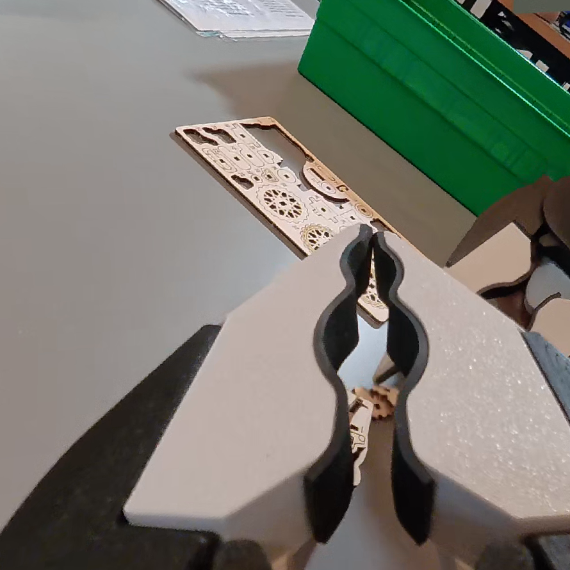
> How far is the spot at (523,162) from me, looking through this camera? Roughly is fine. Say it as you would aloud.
thirty-nine centimetres
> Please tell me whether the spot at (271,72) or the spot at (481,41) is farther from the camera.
the spot at (481,41)
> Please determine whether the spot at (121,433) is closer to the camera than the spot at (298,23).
yes
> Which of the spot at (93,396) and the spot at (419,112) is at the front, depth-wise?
the spot at (93,396)
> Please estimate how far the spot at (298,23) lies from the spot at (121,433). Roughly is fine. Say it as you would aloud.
fifty-seven centimetres
